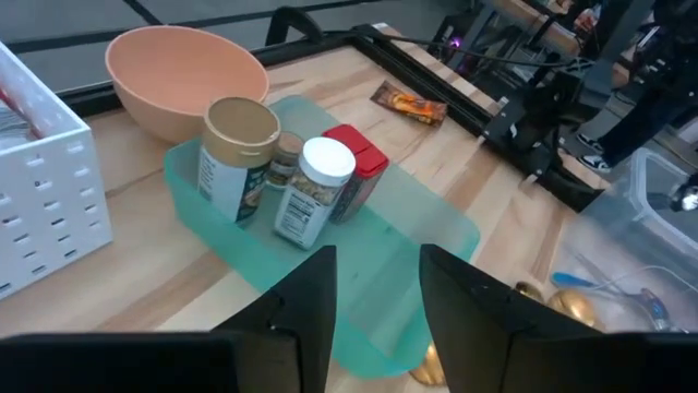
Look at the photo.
For alignment with the tan-lidded jar at (237, 156), the direction of travel is left.
The separation between the fingertips and the white-lidded spice jar at (311, 188) measures 18.6 centimetres.
